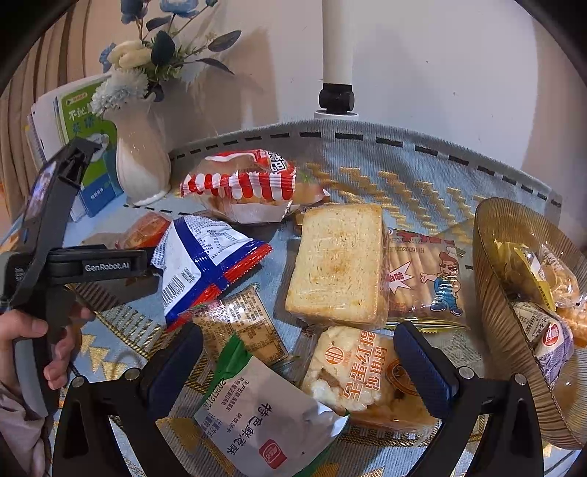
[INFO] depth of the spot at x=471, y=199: 19 centimeters.
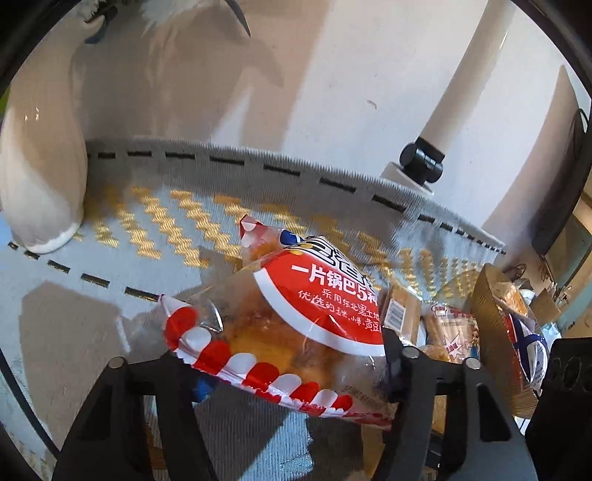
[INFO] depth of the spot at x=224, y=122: 18 centimeters.
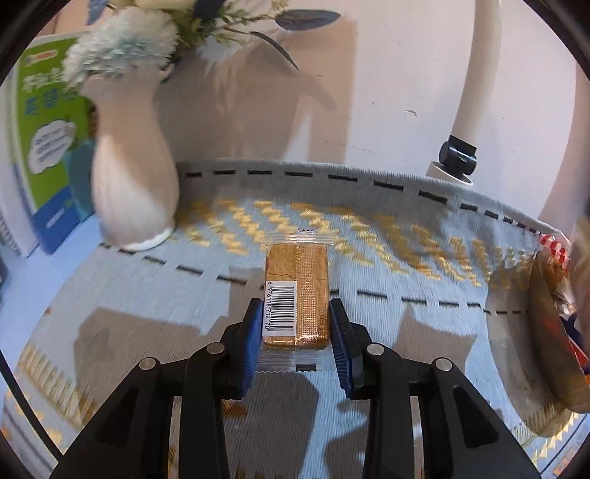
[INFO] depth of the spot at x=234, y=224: 23 centimeters.
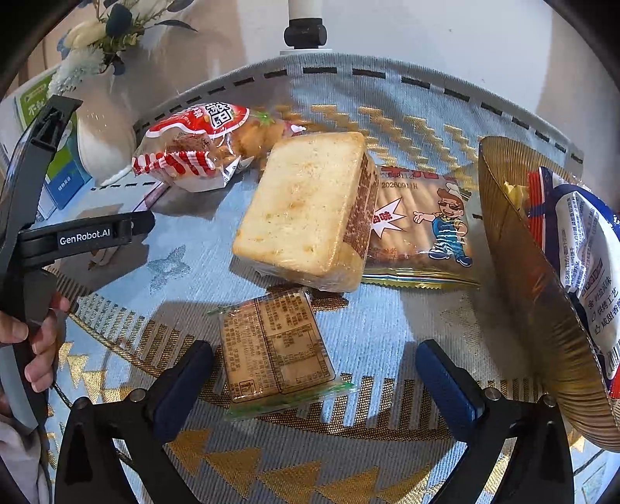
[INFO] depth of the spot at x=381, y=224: 12 centimeters.
